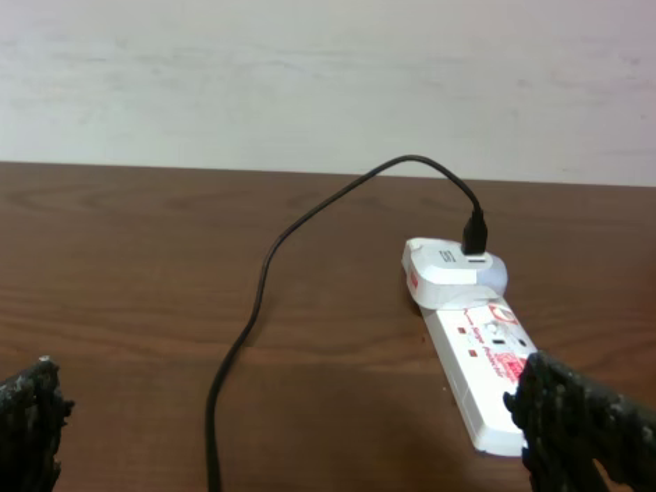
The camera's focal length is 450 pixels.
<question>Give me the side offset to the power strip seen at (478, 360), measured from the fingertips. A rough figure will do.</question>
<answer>Right 13 cm.</answer>
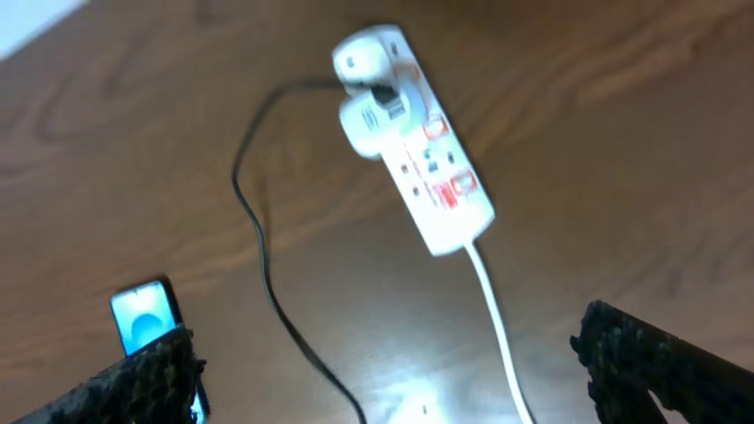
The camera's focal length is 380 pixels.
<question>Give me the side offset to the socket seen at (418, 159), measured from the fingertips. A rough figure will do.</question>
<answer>Right 4 cm.</answer>
